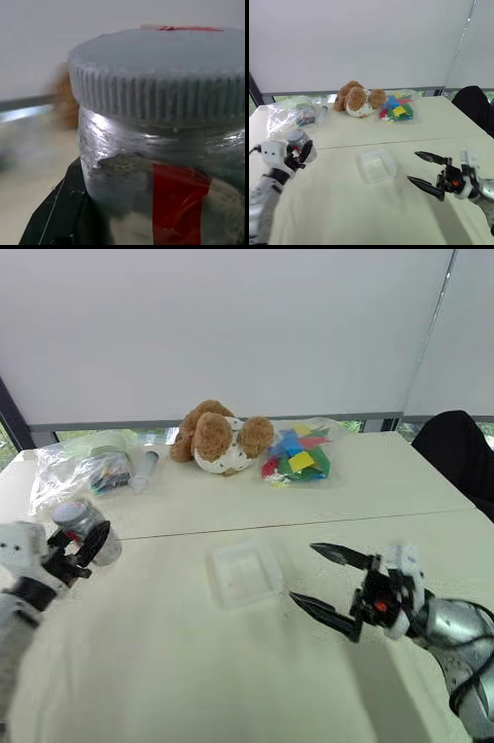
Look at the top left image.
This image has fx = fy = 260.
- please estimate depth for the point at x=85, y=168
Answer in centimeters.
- 6.6 centimeters
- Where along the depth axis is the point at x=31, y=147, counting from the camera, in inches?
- 12.4 inches
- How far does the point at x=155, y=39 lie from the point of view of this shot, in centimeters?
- 6.9 centimeters
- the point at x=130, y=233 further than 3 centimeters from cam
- yes
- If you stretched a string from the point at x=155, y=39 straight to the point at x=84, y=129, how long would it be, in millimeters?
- 29 millimeters
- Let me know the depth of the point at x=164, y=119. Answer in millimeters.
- 52 millimeters
